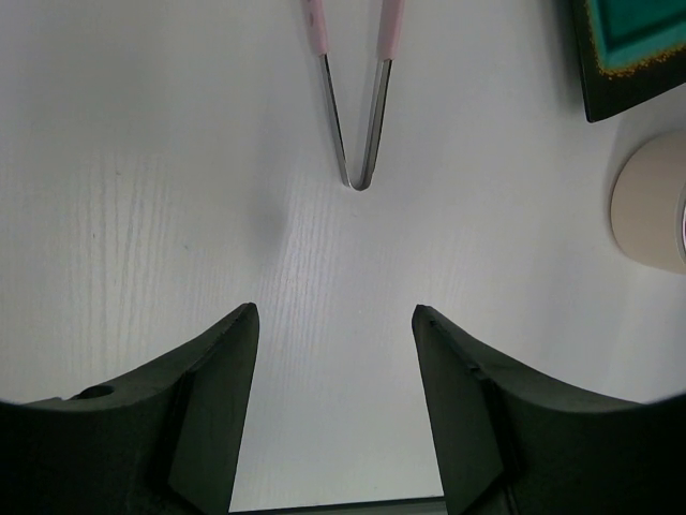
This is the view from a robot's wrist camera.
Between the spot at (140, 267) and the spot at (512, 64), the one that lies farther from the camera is the spot at (512, 64).
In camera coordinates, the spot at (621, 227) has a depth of 33.9 centimeters.
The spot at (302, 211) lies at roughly 27.7 centimeters from the camera.
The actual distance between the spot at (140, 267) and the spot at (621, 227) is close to 36.3 centimeters.
